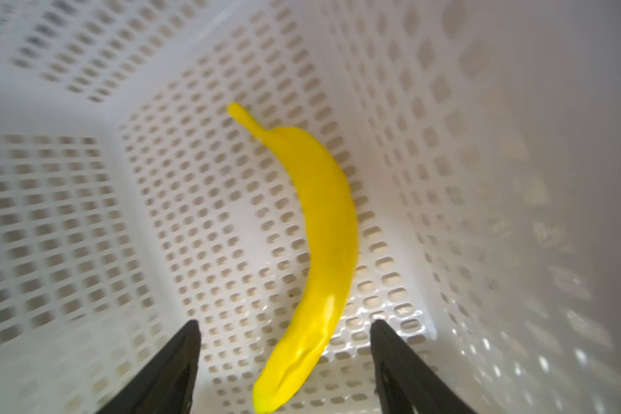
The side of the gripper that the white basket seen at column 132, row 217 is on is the left.
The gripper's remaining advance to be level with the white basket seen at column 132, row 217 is 12 cm.
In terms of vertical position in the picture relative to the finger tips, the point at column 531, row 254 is further up.
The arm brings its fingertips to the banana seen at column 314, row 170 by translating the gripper 2 cm to the right, 4 cm up and 8 cm forward.
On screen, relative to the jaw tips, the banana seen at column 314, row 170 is higher.
